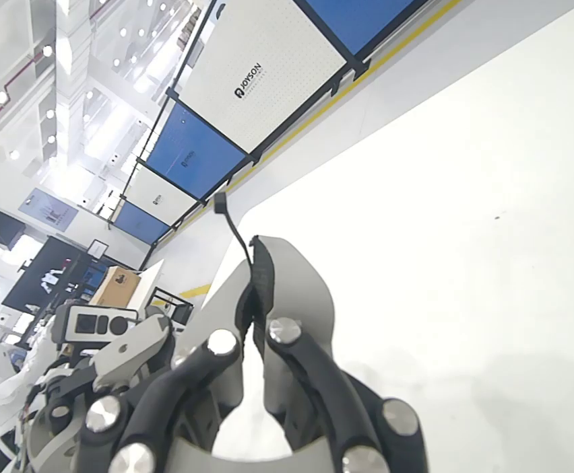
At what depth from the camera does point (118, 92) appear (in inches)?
201.77

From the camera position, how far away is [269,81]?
7.409 feet

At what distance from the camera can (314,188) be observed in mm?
534

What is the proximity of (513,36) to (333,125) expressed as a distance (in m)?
0.992

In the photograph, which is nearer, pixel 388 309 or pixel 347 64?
pixel 388 309

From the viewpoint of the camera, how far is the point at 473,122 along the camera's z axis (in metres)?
0.328

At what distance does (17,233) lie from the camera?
3664mm

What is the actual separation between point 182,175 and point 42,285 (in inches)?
77.28

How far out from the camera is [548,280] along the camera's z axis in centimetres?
20.1

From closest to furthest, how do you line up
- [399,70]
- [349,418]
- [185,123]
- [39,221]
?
[349,418]
[399,70]
[185,123]
[39,221]

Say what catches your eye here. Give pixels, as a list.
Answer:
- thin black zip tie (232,226)

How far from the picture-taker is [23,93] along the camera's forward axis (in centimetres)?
431.5

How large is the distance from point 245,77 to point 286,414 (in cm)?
251.4

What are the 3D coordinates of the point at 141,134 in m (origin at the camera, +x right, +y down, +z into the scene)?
(-2.591, -1.774, 5.341)

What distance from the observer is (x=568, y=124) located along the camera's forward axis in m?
0.248

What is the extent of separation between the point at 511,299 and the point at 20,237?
5038mm

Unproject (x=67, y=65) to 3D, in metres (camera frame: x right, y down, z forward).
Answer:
(-3.257, -2.511, 4.527)

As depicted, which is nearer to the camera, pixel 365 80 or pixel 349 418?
pixel 349 418
